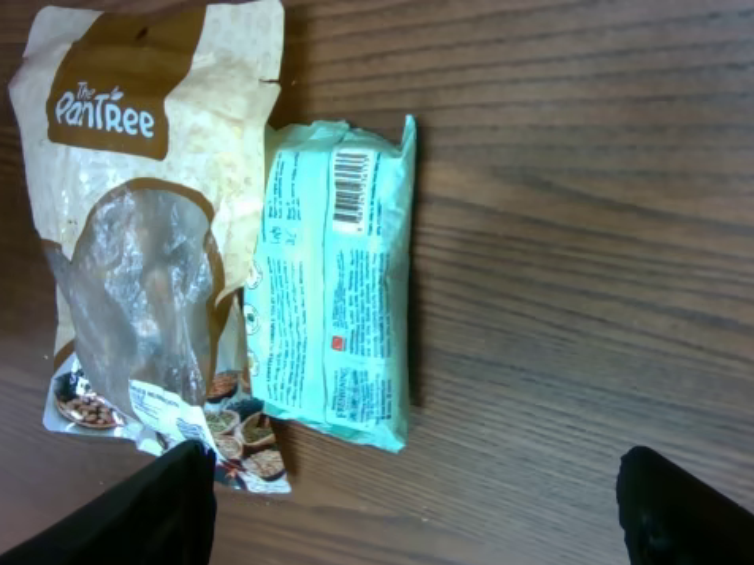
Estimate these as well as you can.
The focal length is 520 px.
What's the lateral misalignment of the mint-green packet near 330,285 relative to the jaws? 3.8 cm left
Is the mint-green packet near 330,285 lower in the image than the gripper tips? no
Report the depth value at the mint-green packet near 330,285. approximately 19.2 cm
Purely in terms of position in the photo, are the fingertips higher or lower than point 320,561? higher
